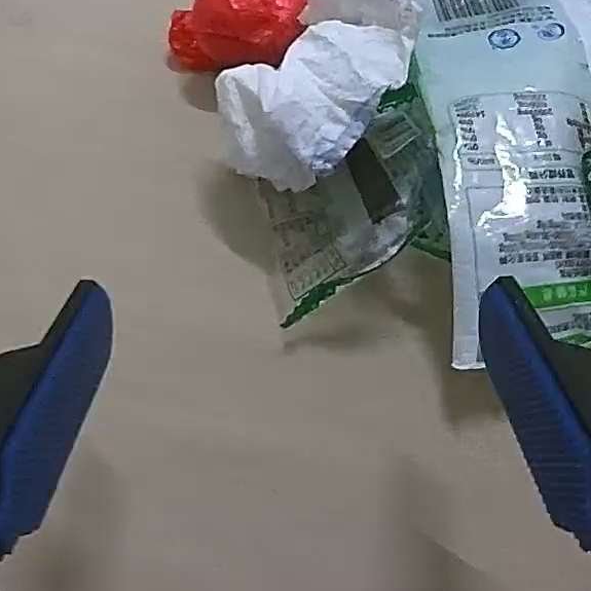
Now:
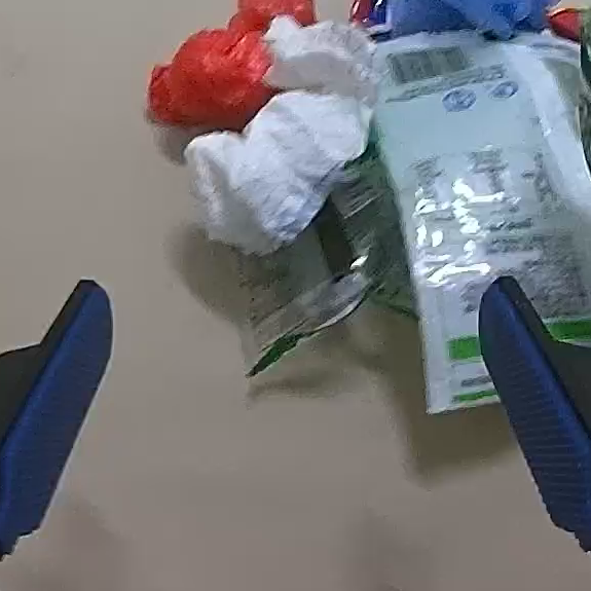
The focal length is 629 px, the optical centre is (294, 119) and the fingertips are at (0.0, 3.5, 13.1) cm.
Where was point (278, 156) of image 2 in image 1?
[314, 82]
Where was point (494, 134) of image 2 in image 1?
[540, 76]
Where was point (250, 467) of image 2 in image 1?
[281, 426]
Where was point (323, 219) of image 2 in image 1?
[359, 158]
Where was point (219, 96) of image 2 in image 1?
[246, 34]
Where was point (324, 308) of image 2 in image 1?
[364, 252]
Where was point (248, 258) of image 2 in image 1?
[280, 196]
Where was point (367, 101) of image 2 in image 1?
[408, 32]
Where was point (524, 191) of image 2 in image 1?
[567, 139]
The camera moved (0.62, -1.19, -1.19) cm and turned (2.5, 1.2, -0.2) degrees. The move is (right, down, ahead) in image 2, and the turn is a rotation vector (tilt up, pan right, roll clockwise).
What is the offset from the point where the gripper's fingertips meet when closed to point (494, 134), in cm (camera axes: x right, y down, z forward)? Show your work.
Match in image 1: (540, 76)
Lens distortion: too large to triangulate
Depth ≈ 20.5 cm
Right of the camera ≈ 6.8 cm
Down from the camera ≈ 0.5 cm
Offset = (right, down, depth) - fingertips = (6.8, 0.5, 20.5) - (0.0, 3.5, 13.1) = (6.8, -3.0, 7.4) cm
Between the fingers? no
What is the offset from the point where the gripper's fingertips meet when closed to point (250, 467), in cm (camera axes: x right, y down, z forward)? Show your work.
Match in image 1: (281, 426)
Lens distortion: too large to triangulate
Depth ≈ 15.5 cm
Right of the camera ≈ -1.2 cm
Down from the camera ≈ 9.6 cm
Offset = (right, down, depth) - fingertips = (-1.2, 9.6, 15.5) - (0.0, 3.5, 13.1) = (-1.2, 6.1, 2.4) cm
Between the fingers? no
